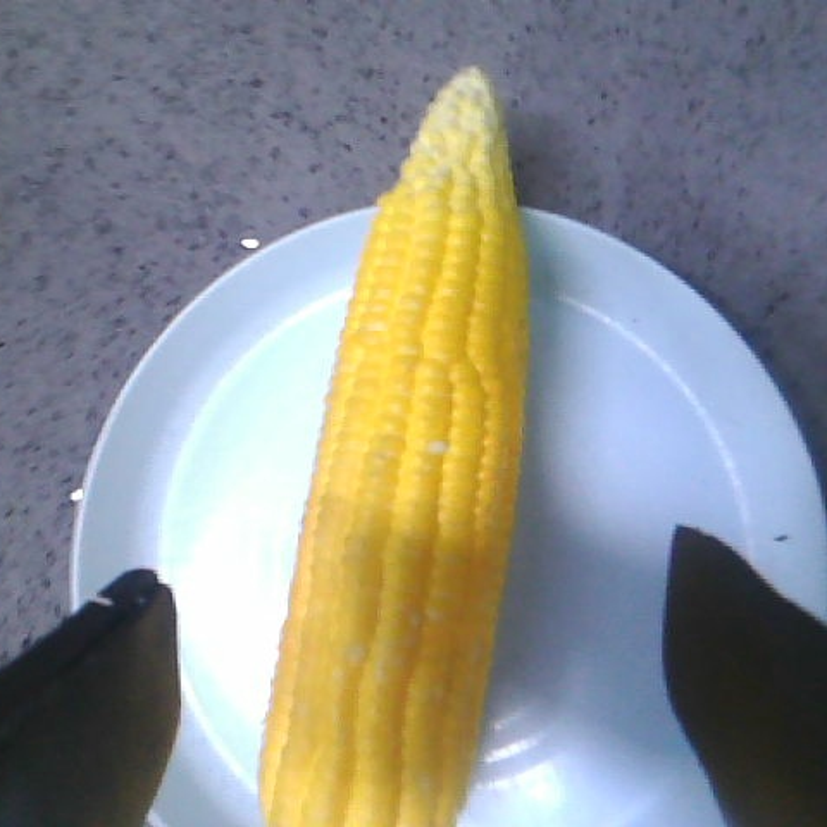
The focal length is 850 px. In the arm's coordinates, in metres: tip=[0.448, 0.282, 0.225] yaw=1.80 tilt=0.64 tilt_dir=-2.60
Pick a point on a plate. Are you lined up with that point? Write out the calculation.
Plate: at (640, 448)
Spot straight below the gripper: (503, 617)
Gap right in the image ≈ 0.033 m
Gap up in the image ≈ 0.041 m
Image right, in the arm's axes = (cos(yaw), sin(yaw)) = (cos(1.80), sin(1.80)) = (-0.227, 0.974)
Image up, in the arm's axes = (-sin(yaw), cos(yaw)) = (-0.974, -0.227)
Move = gap right * image right + gap up * image up = 0.033 * (-0.227, 0.974) + 0.041 * (-0.974, -0.227) = (-0.047, 0.023) m
New position = tip + move = (0.448, 0.282) + (-0.047, 0.023) = (0.401, 0.305) m
Distance to move = sqrt((-0.047)^2 + 0.023^2) = 0.052 m
Lined up (within 0.02 m)? 0.052 >= 0.02, so no
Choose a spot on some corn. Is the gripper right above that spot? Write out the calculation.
Corn: at (416, 519)
Spot straight below the gripper: (503, 617)
Gap right in the image ≈ -0.014 m
Gap up in the image ≈ 0.020 m
Image right, in the arm's axes = (cos(yaw), sin(yaw)) = (cos(1.80), sin(1.80)) = (-0.227, 0.974)
Image up, in the arm's axes = (-sin(yaw), cos(yaw)) = (-0.974, -0.227)
Move = gap right * image right + gap up * image up = -0.014 * (-0.227, 0.974) + 0.020 * (-0.974, -0.227) = (-0.016, -0.018) m
New position = tip + move = (0.448, 0.282) + (-0.016, -0.018) = (0.432, 0.264) m
Distance to move = sqrt((-0.016)^2 + (-0.018)^2) = 0.024 m
Lined up (within 0.02 m)? 0.024 >= 0.02, so no
